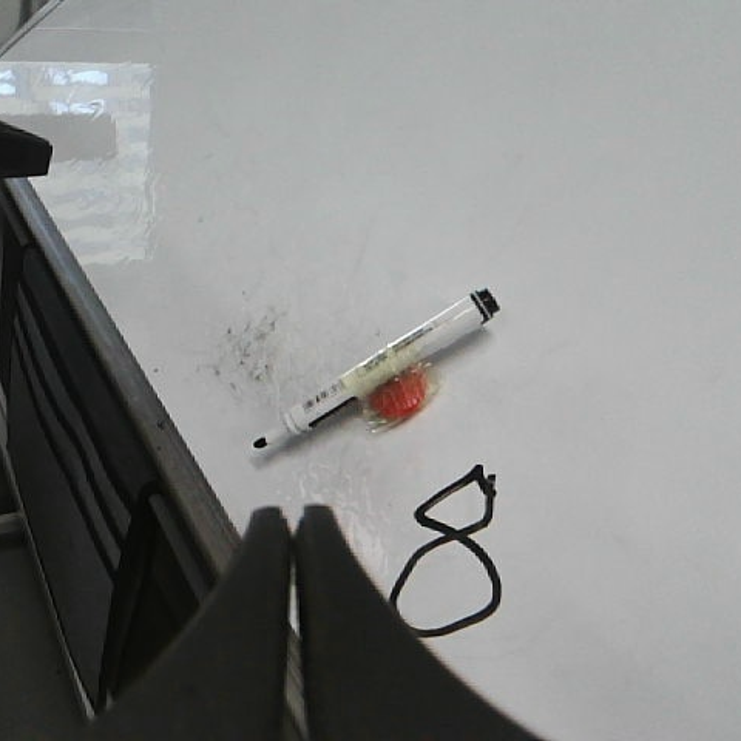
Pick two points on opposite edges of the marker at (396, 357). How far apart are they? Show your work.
Physical span ≈ 14.4 cm
Opposite edges: (253, 445), (493, 299)
Span in pixels = √((493 - 253)² + (445 - 299)²) = 281 px
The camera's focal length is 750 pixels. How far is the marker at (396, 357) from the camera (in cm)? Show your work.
Distance = focal length · physical span / span in pixels = 750 · 14.4 / 281 = 38.4 cm
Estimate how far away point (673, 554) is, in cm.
28.0
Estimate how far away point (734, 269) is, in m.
0.32
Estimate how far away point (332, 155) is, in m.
0.49
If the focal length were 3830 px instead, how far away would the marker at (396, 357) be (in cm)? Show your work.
Distance = focal length · physical span / span in pixels = 3830 · 14.4 / 281 = 196.3 cm
